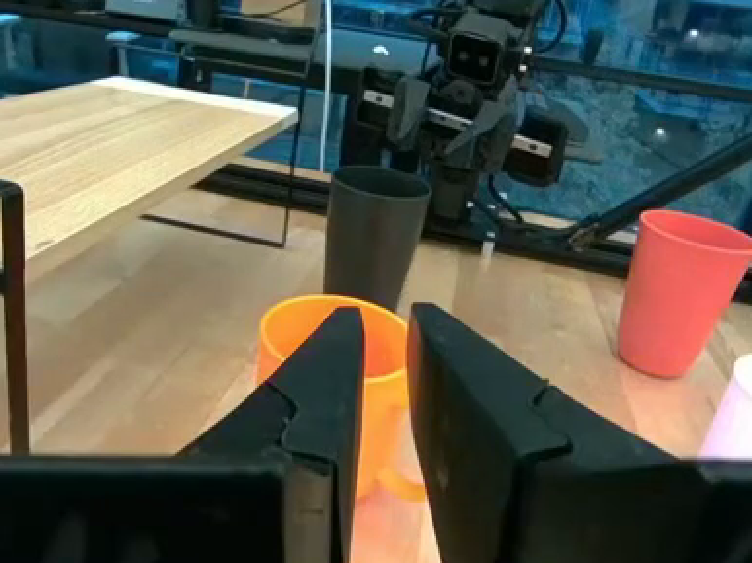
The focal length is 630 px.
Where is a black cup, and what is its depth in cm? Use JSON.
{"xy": [376, 205], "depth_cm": 45.7}
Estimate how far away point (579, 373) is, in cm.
52.2
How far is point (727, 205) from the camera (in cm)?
79.9
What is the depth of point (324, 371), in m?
0.079
